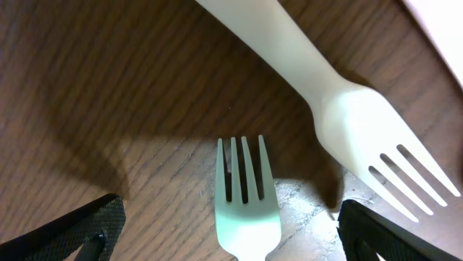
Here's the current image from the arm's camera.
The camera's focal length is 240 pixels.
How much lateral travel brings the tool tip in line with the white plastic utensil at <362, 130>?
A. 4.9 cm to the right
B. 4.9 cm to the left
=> A
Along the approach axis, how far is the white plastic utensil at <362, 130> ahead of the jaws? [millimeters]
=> 6 mm
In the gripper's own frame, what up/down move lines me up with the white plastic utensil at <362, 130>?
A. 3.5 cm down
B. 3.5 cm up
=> B
